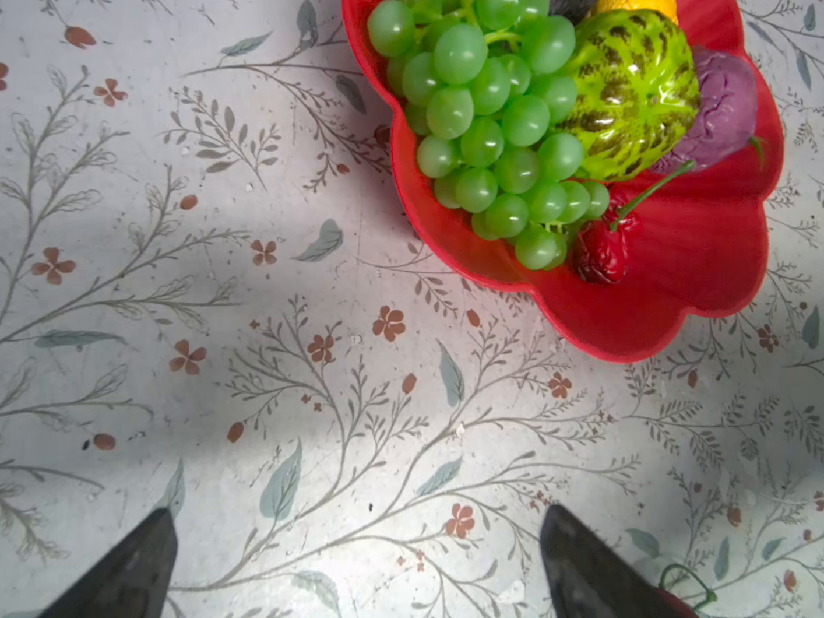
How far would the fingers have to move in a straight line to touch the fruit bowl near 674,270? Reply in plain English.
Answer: Right now, the fruit bowl near 674,270 is 22.7 centimeters from the gripper tips.
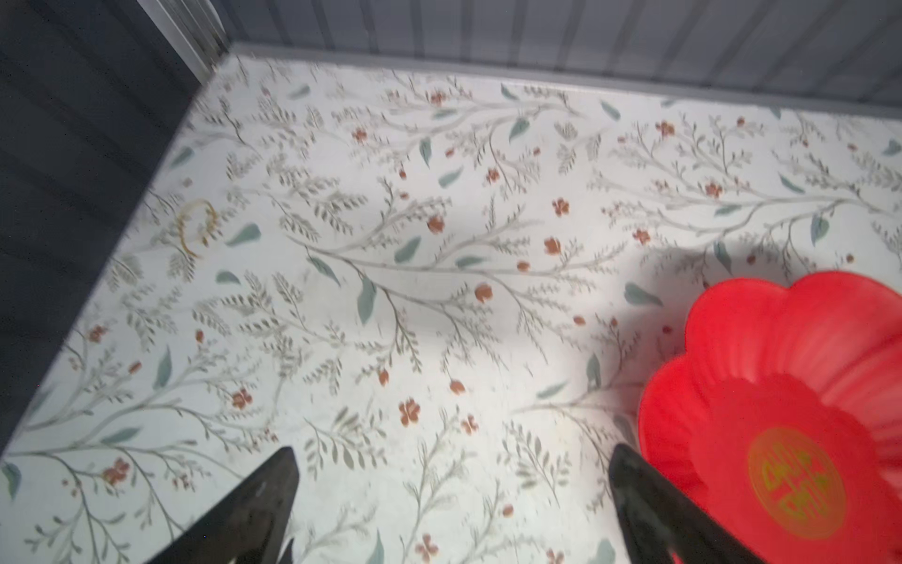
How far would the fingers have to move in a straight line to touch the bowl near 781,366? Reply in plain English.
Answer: Right now, the bowl near 781,366 is 28.8 centimeters from the gripper tips.
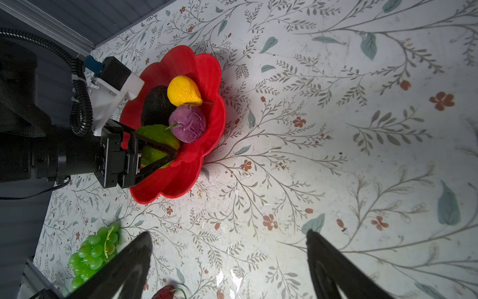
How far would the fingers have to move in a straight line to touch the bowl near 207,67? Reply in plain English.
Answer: Right now, the bowl near 207,67 is 24.7 centimeters from the gripper tips.
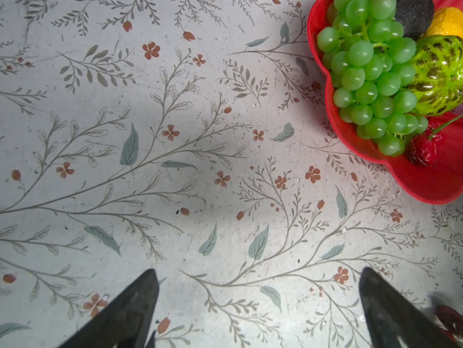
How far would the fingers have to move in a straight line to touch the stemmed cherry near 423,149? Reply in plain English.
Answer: Right now, the stemmed cherry near 423,149 is 21.3 centimeters from the gripper tips.
